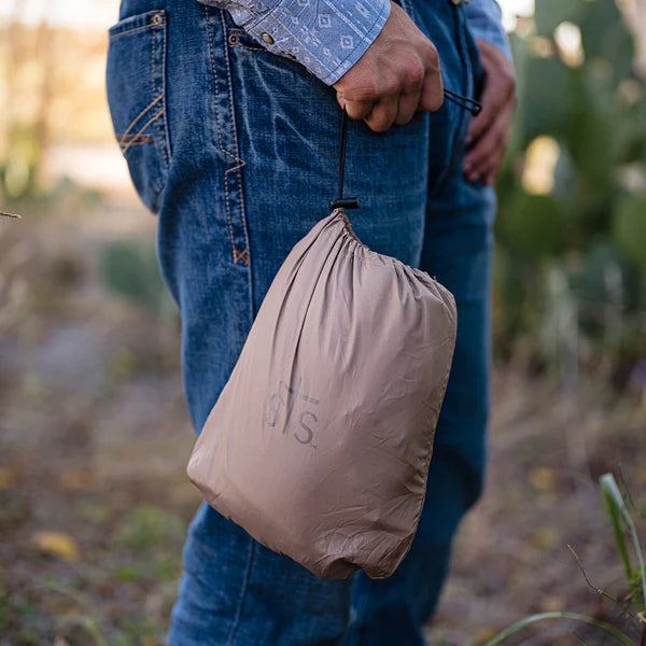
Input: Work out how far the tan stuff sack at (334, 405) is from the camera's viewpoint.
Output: 838 mm
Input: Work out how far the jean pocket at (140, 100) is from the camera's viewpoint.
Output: 923 mm
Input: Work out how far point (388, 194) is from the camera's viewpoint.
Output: 943 mm
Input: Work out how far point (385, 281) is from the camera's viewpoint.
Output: 856 mm
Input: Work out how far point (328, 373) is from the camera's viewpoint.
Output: 841 mm
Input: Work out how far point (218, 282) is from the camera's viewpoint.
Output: 935 mm
